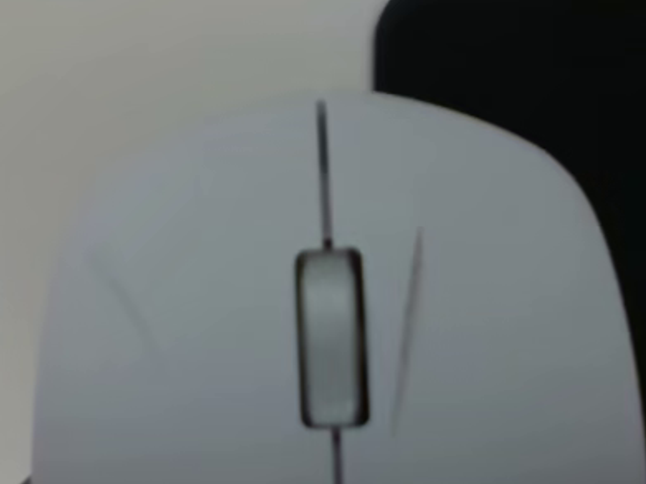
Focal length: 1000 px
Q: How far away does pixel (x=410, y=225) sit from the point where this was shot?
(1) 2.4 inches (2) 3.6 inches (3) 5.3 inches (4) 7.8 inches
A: 2
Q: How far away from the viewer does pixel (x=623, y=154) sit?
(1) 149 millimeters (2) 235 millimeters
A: 2
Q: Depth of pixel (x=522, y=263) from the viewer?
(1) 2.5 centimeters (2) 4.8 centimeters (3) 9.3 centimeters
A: 3
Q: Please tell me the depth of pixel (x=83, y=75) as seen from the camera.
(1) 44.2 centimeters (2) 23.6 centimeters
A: 2
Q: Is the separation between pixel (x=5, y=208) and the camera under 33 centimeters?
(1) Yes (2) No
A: 1
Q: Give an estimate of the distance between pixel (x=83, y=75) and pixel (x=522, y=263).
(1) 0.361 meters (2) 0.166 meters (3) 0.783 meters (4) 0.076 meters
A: 2
